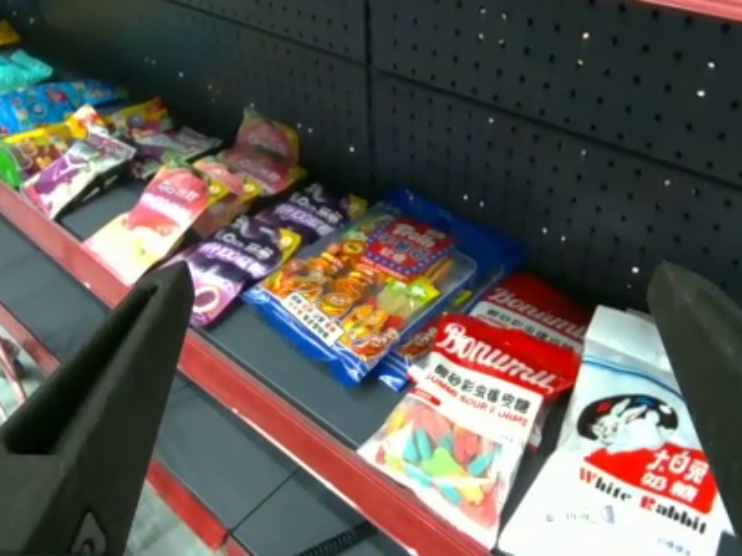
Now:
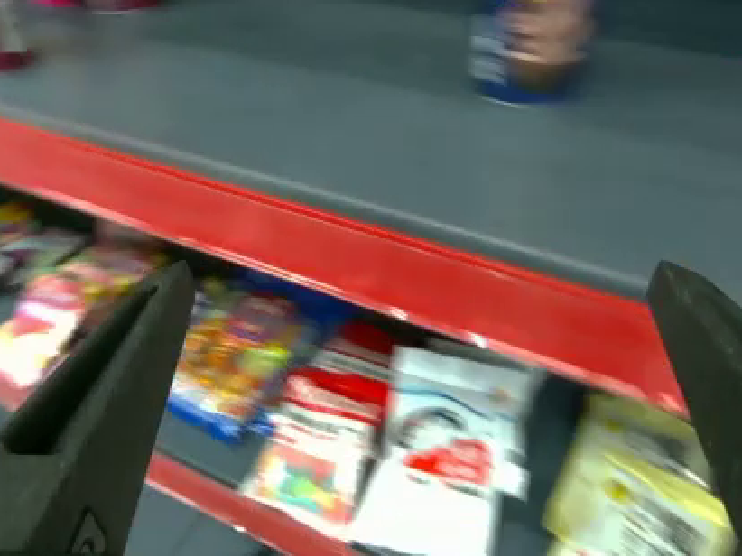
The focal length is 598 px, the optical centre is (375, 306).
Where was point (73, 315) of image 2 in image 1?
[190, 214]
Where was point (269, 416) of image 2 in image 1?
[406, 366]
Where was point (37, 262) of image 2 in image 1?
[165, 158]
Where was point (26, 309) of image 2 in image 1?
[145, 201]
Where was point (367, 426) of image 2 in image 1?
[536, 399]
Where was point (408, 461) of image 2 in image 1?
[594, 458]
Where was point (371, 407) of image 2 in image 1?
[544, 376]
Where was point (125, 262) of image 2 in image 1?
[257, 169]
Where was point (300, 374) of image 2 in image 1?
[453, 321]
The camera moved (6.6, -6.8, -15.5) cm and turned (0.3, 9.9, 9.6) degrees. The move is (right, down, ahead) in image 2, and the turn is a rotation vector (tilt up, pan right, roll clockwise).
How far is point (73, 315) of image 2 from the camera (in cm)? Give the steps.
Match in image 1: (190, 214)
Lens distortion: small
With the camera's turn undone = (190, 214) rotated by (-0.3, -9.9, -9.6) degrees = (56, 254)
Disparity in y = 254 - 315 = -61 px
Pixels from centre = 254 - 306 = -52 px
Depth = (focal length · move down - pixels from centre · move ahead) / disparity = (598 · (-6.8) - (-52) · (-15.5)) / (-61) = (-4066.4 - 806) / (-61) = -4872.4 / (-61) = 79.9 cm
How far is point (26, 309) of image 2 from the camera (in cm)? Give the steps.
Match in image 1: (145, 201)
Lens distortion: small
With the camera's turn undone = (145, 201) rotated by (-0.3, -9.9, -9.6) degrees = (1, 247)
Disparity in y = 247 - 309 = -62 px
Pixels from centre = 247 - 306 = -59 px
Depth = (focal length · move down - pixels from centre · move ahead) / disparity = (598 · (-6.8) - (-59) · (-15.5)) / (-62) = (-4066.4 - 914.5) / (-62) = -4980.9 / (-62) = 80.3 cm
